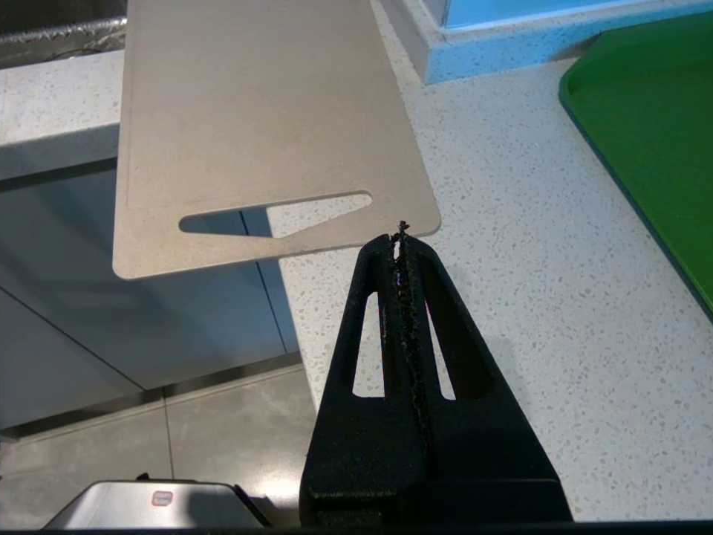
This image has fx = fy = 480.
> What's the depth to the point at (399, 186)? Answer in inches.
15.5
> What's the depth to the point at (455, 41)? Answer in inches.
16.7
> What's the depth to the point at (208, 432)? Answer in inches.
43.5
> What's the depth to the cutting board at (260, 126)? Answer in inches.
16.5
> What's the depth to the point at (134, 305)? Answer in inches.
28.5
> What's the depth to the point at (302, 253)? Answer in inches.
14.2
